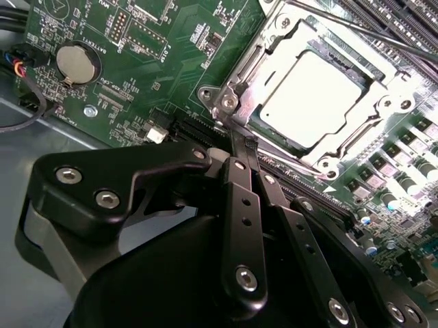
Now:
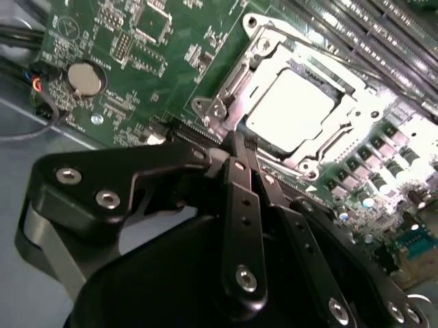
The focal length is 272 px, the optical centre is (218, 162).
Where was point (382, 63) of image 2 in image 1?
[418, 44]
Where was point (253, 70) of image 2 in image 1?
[269, 53]
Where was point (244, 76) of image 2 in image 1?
[259, 59]
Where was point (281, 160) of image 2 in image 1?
[298, 157]
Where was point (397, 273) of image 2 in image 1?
[425, 283]
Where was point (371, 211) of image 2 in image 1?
[396, 214]
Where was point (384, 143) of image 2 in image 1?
[415, 137]
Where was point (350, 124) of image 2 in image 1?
[377, 115]
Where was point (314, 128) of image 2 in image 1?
[336, 120]
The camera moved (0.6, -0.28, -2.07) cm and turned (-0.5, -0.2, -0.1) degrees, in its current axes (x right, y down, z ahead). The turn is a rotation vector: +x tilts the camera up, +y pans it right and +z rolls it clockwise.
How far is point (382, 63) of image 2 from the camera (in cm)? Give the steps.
In image 1: (418, 44)
Lens distortion: small
Without the rotation = (418, 44) rotated by (0.5, 0.2, 0.1) degrees = (420, 41)
Parallax in x = 420 - 382 = 38 px
Pixels from centre = 420 - 218 = 202 px
Depth = (focal length × move right - pixels from centre × move ahead) / parallax = (272 × 0.6 - 202 × (-2.07)) / 38 = (163.2 - (-418.14)) / 38 = 581.34 / 38 = 15.3 cm
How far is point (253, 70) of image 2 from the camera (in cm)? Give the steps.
In image 1: (269, 53)
Lens distortion: small
Without the rotation = (269, 53) rotated by (0.5, 0.2, 0.1) degrees = (270, 50)
Parallax in y = 50 - 70 = -20 px
Pixels from centre = 50 - 162 = -112 px
Depth = (focal length × move down - pixels from centre × move ahead) / parallax = (272 × (-0.28) - (-112) × (-2.07)) / (-20) = (-76.16 - 231.84) / (-20) = -308 / (-20) = 15.4 cm
